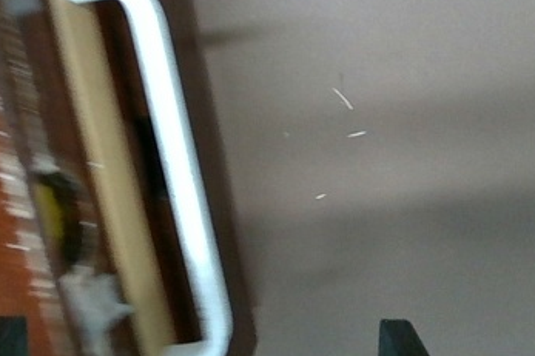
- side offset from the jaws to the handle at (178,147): Left 1.4 cm.
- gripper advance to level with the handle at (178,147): 6.3 cm.
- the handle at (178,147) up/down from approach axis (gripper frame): Up 4.2 cm.
